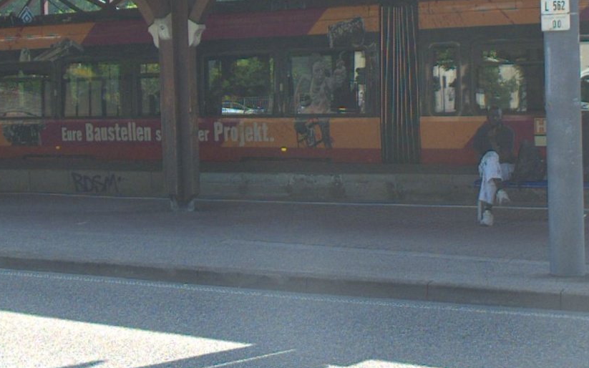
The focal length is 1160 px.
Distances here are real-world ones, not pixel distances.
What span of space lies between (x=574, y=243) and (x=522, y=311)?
120 inches

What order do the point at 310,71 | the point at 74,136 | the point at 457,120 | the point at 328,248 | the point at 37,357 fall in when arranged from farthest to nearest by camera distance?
1. the point at 74,136
2. the point at 310,71
3. the point at 457,120
4. the point at 328,248
5. the point at 37,357

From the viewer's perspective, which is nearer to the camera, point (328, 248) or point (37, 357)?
point (37, 357)

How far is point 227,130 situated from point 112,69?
12.9ft

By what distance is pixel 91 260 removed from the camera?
10461mm

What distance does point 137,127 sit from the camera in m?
24.9

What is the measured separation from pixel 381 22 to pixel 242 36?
3173mm

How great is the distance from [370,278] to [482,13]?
41.4 feet

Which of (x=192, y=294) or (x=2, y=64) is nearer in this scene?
(x=192, y=294)

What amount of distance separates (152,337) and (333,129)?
49.2ft

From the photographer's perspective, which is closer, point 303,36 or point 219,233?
point 219,233

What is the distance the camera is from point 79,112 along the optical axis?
2793cm

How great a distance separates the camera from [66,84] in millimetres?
26075

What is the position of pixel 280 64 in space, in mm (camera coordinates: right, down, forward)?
(-292, -2299, 23105)

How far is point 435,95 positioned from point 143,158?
6.44 m

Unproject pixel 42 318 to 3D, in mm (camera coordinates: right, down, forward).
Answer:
(-1803, 918, 8339)

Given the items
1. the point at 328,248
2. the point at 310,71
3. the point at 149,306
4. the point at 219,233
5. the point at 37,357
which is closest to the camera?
the point at 37,357

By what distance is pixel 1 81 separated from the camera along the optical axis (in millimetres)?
29832

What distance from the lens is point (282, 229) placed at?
12856mm

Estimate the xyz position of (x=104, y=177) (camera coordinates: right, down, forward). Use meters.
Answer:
(-3.71, -0.12, 22.49)

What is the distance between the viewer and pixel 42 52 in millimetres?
26522

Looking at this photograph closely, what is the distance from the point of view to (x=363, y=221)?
1357 cm

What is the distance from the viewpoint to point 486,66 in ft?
68.7
